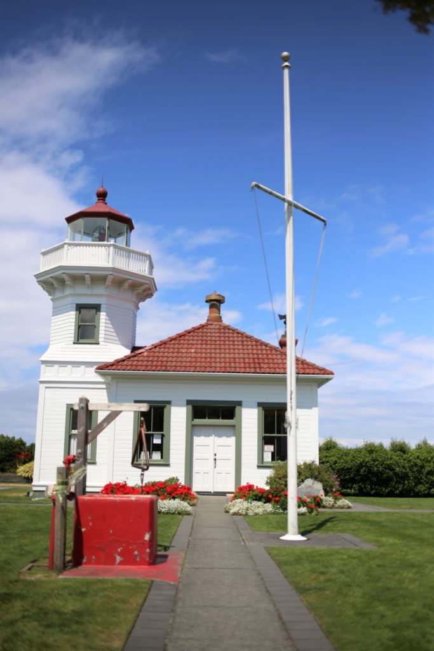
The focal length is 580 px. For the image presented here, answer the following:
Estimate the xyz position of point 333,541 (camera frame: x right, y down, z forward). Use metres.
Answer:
(2.06, 3.83, 10.30)

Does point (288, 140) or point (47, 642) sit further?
point (288, 140)

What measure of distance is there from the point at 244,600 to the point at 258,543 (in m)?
3.80

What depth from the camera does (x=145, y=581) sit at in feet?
23.2

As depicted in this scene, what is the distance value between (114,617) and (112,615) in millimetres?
82

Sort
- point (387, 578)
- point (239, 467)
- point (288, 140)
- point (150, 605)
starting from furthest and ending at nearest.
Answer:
point (239, 467) > point (288, 140) > point (387, 578) > point (150, 605)

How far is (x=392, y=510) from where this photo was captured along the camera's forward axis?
621 inches

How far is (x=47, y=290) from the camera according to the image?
867 inches

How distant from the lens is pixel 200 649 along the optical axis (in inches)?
191

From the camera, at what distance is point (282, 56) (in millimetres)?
11922

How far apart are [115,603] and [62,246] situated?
16.6m

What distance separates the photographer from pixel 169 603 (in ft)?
20.2

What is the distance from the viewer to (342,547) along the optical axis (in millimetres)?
9664

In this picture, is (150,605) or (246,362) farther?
(246,362)

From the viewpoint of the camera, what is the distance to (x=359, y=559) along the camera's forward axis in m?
8.66

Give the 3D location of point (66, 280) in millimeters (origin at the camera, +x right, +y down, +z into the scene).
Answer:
(-5342, -1589, 20641)

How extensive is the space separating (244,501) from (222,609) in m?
9.13

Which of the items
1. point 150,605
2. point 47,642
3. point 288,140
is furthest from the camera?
point 288,140

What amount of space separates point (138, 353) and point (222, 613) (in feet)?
47.0

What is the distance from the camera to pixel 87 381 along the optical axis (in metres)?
20.0

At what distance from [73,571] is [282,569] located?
2799mm

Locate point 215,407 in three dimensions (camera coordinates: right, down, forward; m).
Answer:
(-0.06, 2.72, 19.22)

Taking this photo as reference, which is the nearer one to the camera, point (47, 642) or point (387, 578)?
point (47, 642)
